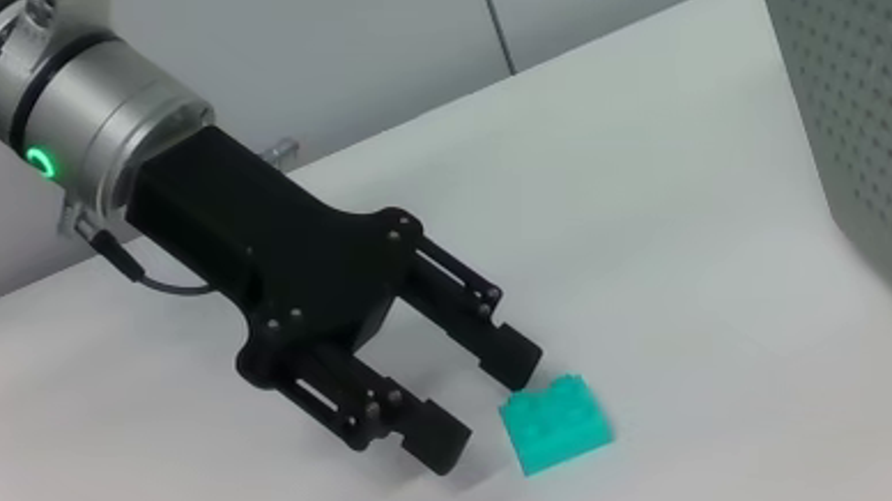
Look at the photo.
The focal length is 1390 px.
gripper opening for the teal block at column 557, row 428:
3cm.
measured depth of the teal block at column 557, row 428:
47cm.
